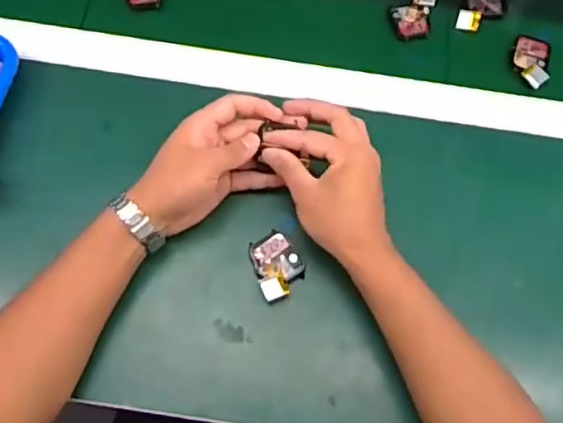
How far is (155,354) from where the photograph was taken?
479mm

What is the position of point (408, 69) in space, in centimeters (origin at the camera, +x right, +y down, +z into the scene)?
(12.7, -14.2, 59.7)

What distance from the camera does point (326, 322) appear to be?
0.493 m

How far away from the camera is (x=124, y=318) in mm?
482

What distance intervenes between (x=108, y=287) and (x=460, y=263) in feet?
1.021

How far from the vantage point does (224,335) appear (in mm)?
490

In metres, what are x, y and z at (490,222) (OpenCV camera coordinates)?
(0.192, 0.010, 0.544)

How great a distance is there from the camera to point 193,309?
493 mm

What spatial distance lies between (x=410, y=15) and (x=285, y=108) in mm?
194

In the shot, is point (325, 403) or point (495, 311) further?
point (495, 311)

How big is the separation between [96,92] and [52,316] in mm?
227

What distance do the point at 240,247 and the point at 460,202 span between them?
0.208 meters

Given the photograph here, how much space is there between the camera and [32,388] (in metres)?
0.436

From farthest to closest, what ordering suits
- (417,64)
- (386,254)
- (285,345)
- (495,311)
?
(417,64), (495,311), (285,345), (386,254)

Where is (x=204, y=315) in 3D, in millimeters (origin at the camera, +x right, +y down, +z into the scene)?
(-64, 86, 493)

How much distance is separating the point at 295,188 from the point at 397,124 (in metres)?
0.141

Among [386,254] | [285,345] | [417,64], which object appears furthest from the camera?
[417,64]

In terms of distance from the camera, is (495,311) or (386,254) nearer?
(386,254)

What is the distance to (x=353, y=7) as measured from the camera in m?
0.602

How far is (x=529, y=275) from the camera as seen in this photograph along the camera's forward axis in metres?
0.533

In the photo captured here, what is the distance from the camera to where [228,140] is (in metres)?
0.497

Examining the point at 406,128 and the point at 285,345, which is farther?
the point at 406,128

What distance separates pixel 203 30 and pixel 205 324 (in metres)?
0.305
